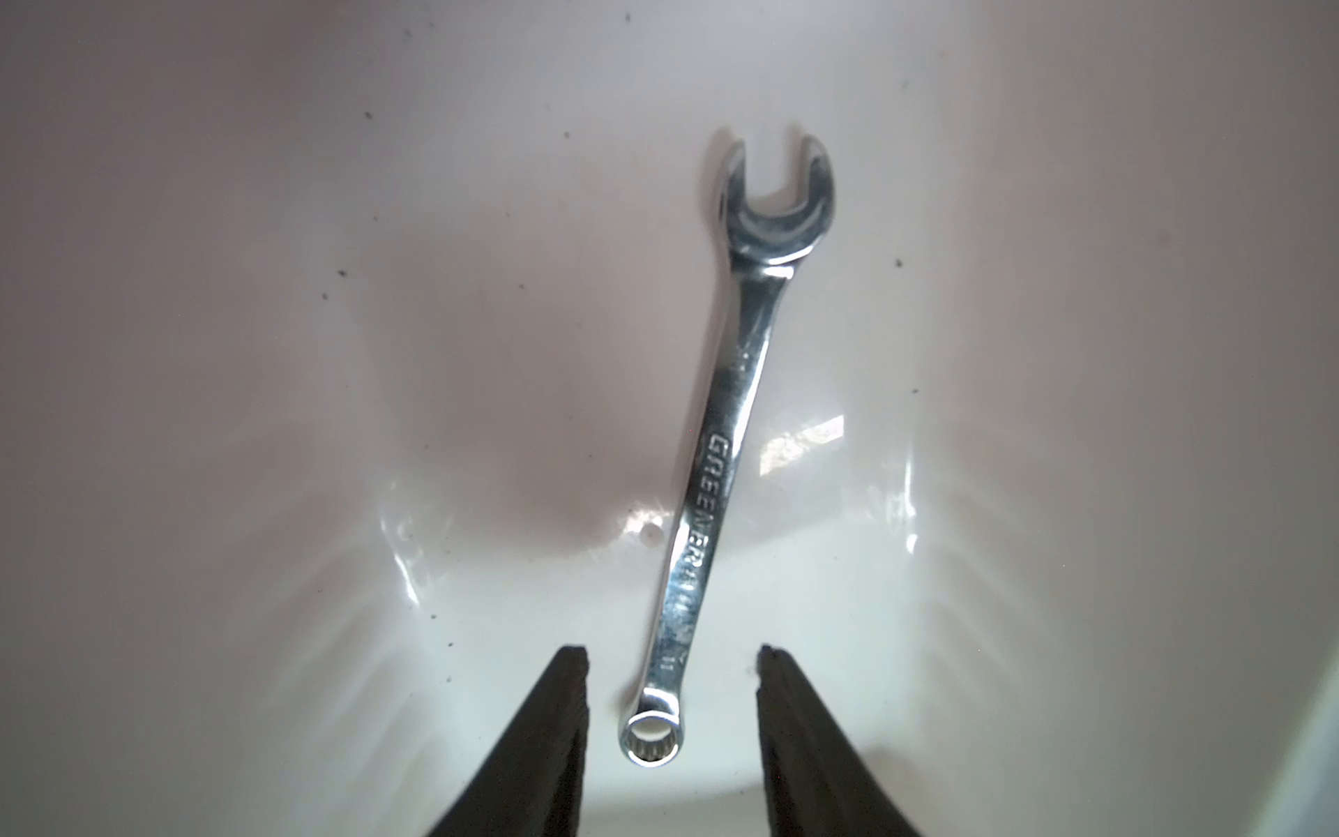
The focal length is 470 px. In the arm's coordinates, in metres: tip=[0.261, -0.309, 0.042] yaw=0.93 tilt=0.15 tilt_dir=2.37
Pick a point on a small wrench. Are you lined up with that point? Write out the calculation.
Small wrench: pixel (769, 242)
Spot straight below the gripper: (667, 587)
Offset right in the image ≈ 0.020 m
Offset up in the image ≈ 0.079 m
Image right, in the arm's axes = (cos(yaw), sin(yaw)) = (cos(0.93), sin(0.93)) = (0.598, 0.802)
Image up, in the arm's axes = (-sin(yaw), cos(yaw)) = (-0.802, 0.598)
Move = offset right * image right + offset up * image up = 0.020 * (0.598, 0.802) + 0.079 * (-0.802, 0.598) = (-0.051, 0.063) m
Target = tip + move = (0.261, -0.309) + (-0.051, 0.063) = (0.210, -0.246) m
Distance to move = sqrt((-0.051)^2 + 0.063^2) = 0.081 m
Lined up (within 0.02 m)? 0.081 >= 0.02, so no
